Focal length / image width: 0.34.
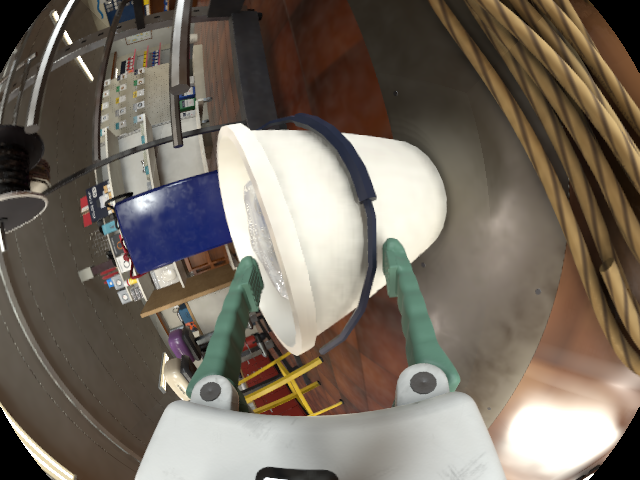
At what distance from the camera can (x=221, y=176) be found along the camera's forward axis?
297 mm

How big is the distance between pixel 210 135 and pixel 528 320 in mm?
3152

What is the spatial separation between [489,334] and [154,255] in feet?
3.220

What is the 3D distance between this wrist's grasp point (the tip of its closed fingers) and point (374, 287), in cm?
7.9

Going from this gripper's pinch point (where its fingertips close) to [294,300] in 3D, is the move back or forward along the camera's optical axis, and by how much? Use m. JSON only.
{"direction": "back", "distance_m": 0.039}

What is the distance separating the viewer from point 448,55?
0.595 feet

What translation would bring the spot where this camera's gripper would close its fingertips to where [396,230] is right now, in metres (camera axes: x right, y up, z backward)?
(0.075, 0.031, -0.030)

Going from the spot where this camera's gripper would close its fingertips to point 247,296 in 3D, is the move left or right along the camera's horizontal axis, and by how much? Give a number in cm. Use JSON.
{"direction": "left", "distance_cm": 5.1}

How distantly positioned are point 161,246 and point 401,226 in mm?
804

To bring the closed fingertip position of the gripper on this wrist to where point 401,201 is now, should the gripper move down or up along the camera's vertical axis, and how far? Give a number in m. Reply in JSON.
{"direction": "up", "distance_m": 0.061}

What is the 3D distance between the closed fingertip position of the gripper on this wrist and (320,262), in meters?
0.024

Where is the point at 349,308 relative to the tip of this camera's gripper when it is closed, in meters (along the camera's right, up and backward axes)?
(0.029, -0.047, -0.032)

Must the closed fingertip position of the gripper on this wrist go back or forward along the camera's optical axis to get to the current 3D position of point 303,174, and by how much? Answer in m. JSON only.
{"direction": "back", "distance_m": 0.020}

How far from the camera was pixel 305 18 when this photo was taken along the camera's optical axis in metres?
0.355

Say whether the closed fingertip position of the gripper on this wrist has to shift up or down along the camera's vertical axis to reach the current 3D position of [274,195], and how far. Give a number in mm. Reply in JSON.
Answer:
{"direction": "up", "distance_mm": 49}

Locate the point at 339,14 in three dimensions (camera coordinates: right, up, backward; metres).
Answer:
(0.041, 0.475, -0.279)

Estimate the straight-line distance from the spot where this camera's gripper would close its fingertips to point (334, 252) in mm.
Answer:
23

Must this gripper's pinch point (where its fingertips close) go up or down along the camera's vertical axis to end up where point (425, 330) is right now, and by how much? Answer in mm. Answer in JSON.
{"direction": "down", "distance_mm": 18}

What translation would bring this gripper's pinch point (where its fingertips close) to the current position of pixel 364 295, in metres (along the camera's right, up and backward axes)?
(0.035, -0.023, 0.008)

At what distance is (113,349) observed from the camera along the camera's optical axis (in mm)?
1964
